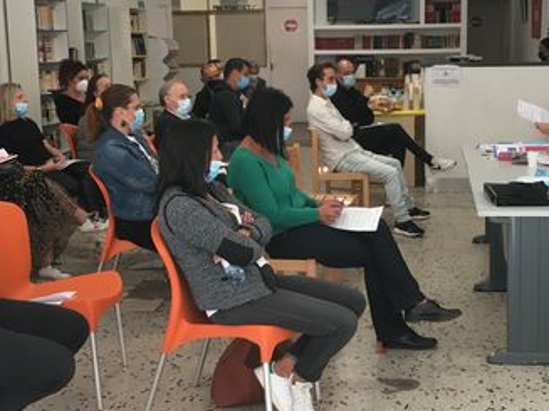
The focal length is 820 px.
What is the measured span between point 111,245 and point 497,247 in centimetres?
211

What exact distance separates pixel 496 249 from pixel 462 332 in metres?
0.82

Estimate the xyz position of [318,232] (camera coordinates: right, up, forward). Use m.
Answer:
(0.20, -0.12, 3.68)

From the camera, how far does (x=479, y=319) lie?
4.11 metres

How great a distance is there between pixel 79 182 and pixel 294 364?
3499 mm

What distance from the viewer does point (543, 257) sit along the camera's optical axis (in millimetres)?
3433

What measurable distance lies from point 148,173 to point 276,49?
10.6 meters

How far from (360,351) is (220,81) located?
14.4 feet

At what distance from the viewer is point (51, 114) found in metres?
8.63

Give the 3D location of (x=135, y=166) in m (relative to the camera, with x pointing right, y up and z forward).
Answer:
(-0.70, 0.20, 4.21)

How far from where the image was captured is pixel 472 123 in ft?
24.3

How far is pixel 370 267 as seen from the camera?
12.0 feet

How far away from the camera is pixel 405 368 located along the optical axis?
357 centimetres

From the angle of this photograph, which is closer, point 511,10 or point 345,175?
point 345,175

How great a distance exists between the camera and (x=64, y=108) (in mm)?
7199

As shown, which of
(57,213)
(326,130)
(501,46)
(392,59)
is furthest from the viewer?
(501,46)

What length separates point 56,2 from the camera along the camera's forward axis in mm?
8642

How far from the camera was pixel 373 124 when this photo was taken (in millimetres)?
7450

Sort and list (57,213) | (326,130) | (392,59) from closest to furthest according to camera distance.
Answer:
1. (57,213)
2. (326,130)
3. (392,59)

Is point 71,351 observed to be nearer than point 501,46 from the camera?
Yes

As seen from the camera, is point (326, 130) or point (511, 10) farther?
point (511, 10)

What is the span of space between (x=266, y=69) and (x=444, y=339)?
11.2m

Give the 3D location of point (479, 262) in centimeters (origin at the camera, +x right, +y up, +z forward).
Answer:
(130, -36, 512)
